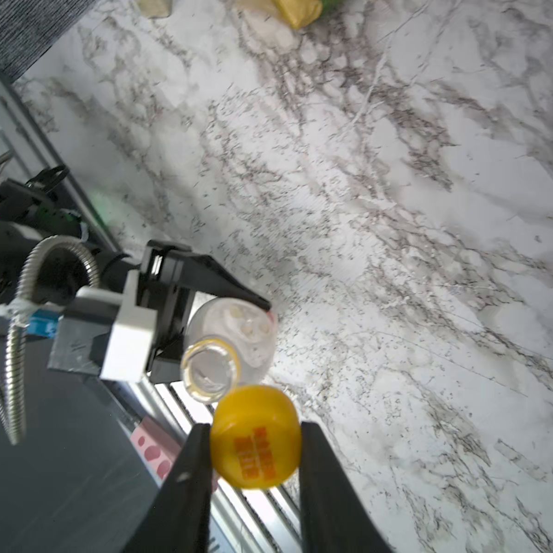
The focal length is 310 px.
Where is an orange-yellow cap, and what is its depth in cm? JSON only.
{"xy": [256, 429], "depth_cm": 8.6}
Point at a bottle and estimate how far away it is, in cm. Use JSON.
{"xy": [232, 329], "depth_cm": 20.3}
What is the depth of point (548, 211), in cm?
36.8
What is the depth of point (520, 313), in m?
0.363
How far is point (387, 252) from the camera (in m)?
0.386
